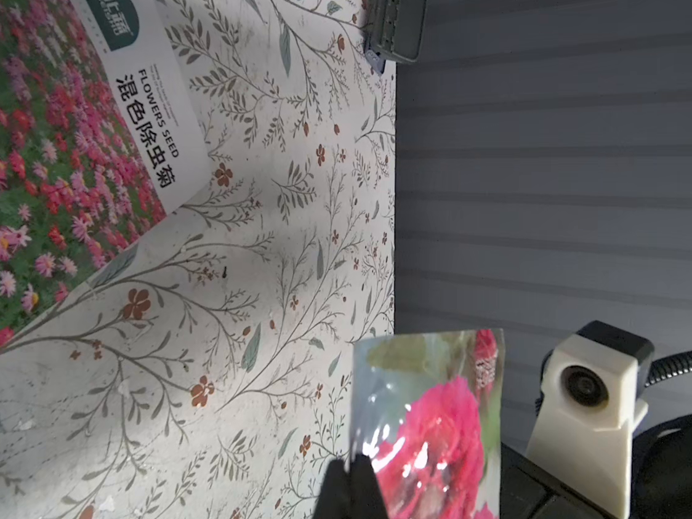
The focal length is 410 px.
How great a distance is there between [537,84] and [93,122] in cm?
52.0

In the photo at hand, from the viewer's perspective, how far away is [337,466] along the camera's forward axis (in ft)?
0.299

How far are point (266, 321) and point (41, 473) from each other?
16.1 centimetres

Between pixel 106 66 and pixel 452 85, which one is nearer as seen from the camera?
pixel 106 66

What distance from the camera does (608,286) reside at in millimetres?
538

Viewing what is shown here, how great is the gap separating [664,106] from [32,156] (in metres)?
0.598

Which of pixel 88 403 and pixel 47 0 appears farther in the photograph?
pixel 88 403

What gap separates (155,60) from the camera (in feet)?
0.666

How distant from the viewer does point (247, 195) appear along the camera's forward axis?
0.925 ft

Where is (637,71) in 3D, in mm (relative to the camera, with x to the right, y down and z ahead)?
(340, -207, 480)

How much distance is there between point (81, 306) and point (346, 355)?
0.316 m

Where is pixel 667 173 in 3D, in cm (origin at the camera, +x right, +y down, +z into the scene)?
(37.8, -9.6, 48.9)

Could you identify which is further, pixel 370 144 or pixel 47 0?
pixel 370 144

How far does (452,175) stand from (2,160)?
1.740ft

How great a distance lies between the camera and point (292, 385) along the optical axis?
0.360 m

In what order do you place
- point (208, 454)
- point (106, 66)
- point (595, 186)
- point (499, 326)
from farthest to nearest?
point (499, 326)
point (595, 186)
point (208, 454)
point (106, 66)

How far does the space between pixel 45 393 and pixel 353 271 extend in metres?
0.317

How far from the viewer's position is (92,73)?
175 millimetres

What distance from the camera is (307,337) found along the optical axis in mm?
375

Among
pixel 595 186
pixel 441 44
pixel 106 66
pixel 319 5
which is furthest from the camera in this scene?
pixel 441 44

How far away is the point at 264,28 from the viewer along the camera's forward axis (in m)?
0.281

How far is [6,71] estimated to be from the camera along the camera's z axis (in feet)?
0.482

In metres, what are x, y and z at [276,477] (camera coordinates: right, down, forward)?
(-0.058, 0.169, 0.350)
